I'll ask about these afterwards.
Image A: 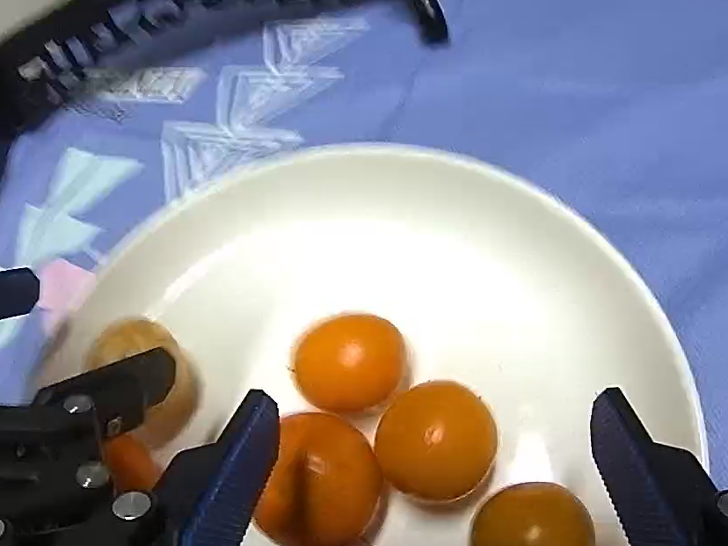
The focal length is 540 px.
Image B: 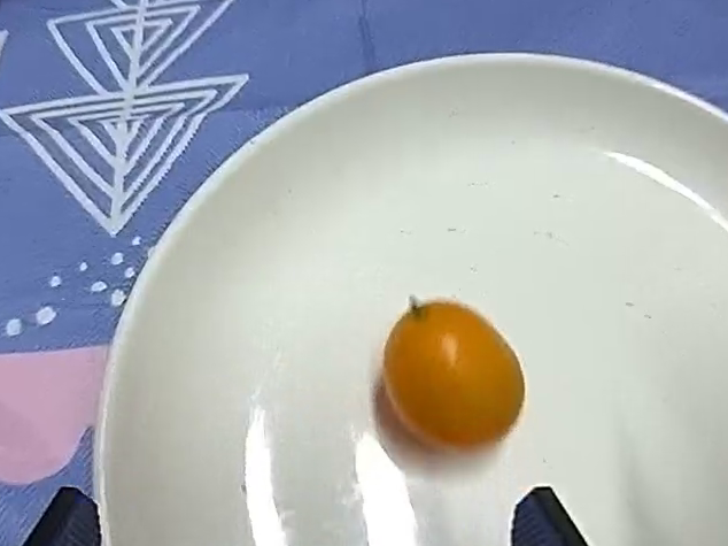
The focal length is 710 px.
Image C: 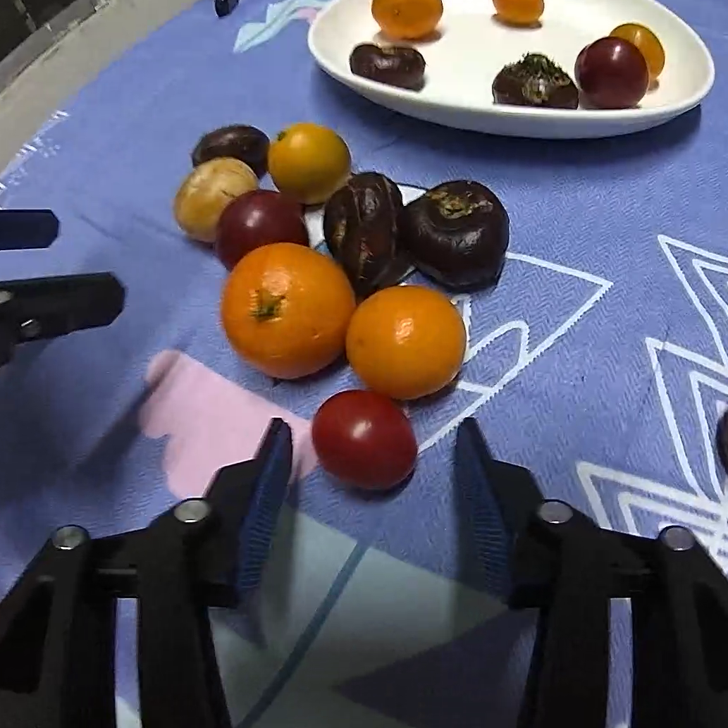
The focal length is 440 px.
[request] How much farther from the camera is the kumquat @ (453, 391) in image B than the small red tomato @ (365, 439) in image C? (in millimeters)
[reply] 51
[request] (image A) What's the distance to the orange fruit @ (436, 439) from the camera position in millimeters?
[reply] 147
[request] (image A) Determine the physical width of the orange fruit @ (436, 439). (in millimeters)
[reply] 37
